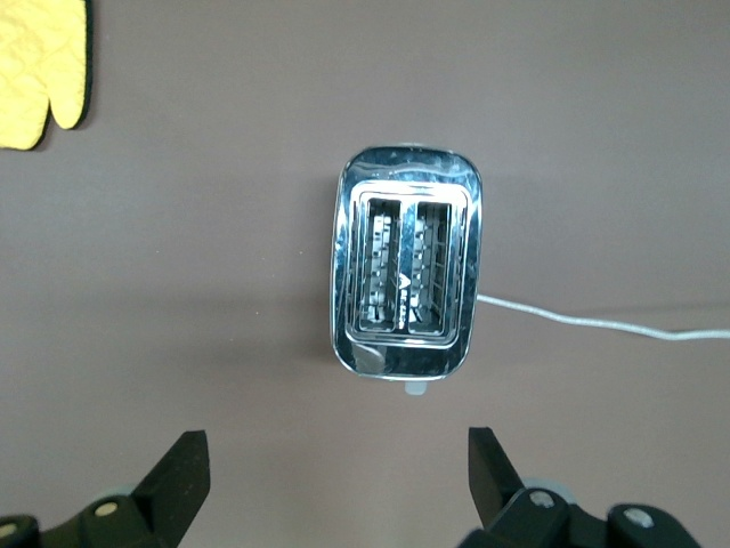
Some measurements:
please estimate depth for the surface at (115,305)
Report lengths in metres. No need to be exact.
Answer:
About 0.65 metres.
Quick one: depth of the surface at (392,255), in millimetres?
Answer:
About 480 millimetres.
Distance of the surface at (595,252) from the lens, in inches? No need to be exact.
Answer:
About 25 inches.
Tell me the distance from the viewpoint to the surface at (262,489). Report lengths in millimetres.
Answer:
About 680 millimetres.
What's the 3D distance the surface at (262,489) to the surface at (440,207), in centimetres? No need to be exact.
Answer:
About 51 centimetres.
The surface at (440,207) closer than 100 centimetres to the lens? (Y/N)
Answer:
Y.
